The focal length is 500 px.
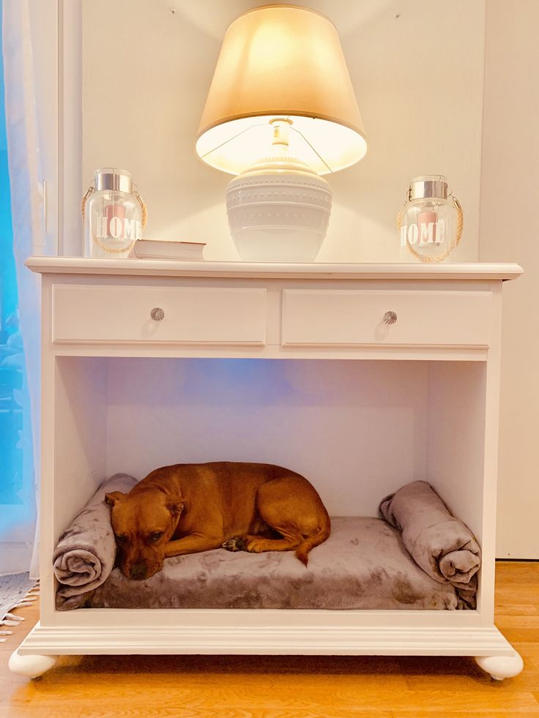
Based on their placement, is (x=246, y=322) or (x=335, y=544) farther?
(x=335, y=544)

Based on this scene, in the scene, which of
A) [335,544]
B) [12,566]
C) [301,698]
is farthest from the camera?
[12,566]

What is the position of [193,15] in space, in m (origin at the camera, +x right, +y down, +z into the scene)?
(-0.24, -1.11, 1.62)

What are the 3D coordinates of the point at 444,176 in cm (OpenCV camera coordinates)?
(58, -60, 165)

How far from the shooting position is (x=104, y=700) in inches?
43.4

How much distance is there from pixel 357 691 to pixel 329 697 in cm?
7

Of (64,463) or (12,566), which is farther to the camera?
(12,566)

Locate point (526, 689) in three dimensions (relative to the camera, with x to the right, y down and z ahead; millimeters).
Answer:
(590, 760, 1157)

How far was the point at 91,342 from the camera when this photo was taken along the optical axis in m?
1.16

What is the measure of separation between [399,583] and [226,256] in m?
1.09

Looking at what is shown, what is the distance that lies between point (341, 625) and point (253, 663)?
0.25m

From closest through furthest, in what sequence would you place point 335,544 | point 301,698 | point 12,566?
point 301,698 → point 335,544 → point 12,566

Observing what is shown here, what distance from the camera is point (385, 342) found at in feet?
3.89

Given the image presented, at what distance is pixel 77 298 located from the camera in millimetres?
1156

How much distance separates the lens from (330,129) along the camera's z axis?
1556 millimetres

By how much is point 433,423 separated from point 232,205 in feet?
3.05

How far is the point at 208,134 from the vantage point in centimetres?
152

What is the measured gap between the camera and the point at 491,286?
47.0 inches

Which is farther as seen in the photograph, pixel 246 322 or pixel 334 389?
pixel 334 389

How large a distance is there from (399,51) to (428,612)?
1663 millimetres

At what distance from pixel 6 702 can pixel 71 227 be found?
1292 mm

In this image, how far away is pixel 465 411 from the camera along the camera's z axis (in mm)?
1342

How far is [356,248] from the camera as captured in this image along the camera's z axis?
167 cm
